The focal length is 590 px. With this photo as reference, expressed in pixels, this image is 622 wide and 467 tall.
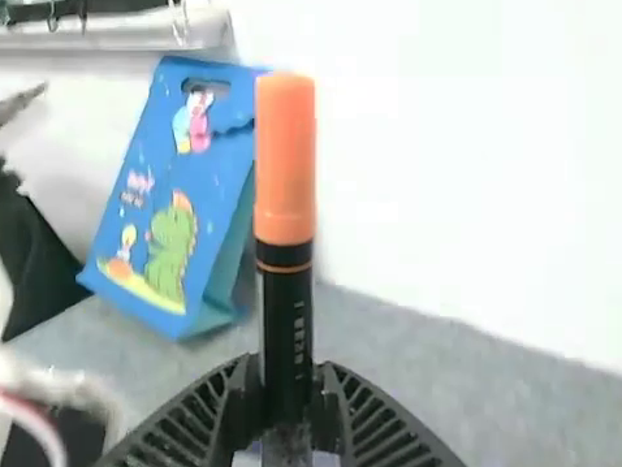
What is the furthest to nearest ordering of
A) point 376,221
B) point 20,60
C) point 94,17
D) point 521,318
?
point 20,60 > point 94,17 > point 376,221 > point 521,318

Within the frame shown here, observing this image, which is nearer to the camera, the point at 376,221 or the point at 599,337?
the point at 599,337

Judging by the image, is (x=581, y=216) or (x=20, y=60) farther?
(x=20, y=60)

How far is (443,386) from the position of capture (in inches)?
17.97

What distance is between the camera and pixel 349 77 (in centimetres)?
51.3

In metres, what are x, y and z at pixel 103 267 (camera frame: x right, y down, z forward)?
(-0.224, 0.037, 0.641)

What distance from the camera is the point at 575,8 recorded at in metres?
0.377

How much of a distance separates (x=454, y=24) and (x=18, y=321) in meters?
0.586

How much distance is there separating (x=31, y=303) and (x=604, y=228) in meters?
0.638

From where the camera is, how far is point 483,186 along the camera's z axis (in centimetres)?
46.5

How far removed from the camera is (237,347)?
544 mm

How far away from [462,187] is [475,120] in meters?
0.057

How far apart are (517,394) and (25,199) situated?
0.667 m

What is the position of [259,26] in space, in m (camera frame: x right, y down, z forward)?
(-0.048, -0.193, 0.562)

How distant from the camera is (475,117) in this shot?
448mm

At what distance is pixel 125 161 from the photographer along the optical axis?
662 millimetres

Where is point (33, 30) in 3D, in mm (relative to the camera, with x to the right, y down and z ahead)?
(-357, -261, 785)

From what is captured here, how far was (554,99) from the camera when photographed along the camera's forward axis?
0.404m

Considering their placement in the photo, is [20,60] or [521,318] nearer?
[521,318]

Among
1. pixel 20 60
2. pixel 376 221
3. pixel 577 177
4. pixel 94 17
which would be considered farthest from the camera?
pixel 20 60

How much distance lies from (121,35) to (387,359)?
0.452m

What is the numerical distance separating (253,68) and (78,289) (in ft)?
1.390

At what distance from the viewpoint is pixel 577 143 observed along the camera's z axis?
40.5cm
